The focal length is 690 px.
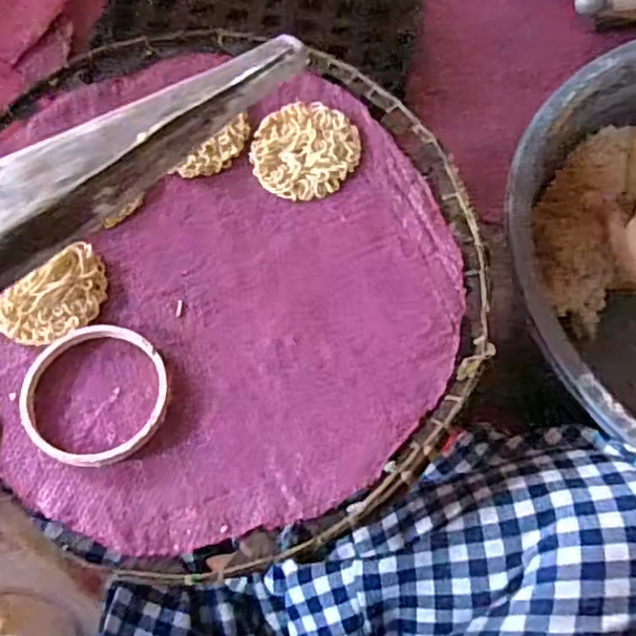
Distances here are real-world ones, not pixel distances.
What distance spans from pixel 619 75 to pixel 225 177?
1.144 feet

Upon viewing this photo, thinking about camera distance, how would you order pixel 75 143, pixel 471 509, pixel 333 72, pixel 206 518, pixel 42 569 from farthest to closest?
pixel 333 72, pixel 471 509, pixel 206 518, pixel 42 569, pixel 75 143

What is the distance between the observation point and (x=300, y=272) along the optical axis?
1.537 feet

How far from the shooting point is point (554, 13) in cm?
88.5

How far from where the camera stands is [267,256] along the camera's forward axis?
47.1 centimetres

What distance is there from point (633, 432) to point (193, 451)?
284mm

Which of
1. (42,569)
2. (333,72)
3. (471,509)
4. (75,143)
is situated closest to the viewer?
(75,143)

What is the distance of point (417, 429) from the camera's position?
16.78 inches

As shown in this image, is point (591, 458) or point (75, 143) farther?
point (591, 458)

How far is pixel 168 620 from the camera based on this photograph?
1.512 ft

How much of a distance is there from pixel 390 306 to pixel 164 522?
0.195 meters

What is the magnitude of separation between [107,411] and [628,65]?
1.645ft

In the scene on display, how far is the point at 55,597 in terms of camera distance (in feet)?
0.769

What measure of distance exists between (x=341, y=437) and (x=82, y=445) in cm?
15.9

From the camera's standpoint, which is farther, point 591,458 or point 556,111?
point 556,111

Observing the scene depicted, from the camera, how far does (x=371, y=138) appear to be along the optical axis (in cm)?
50.1

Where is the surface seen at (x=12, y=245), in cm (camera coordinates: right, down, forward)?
(-6.4, -1.5, 13.9)

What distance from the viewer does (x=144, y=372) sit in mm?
437

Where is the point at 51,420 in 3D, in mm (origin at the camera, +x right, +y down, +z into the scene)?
(-165, 62, 418)

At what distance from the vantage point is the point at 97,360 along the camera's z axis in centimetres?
43.5

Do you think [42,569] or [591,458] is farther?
[591,458]

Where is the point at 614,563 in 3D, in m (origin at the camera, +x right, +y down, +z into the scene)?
(0.167, 0.138, 0.408)

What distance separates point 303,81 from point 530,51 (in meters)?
0.479
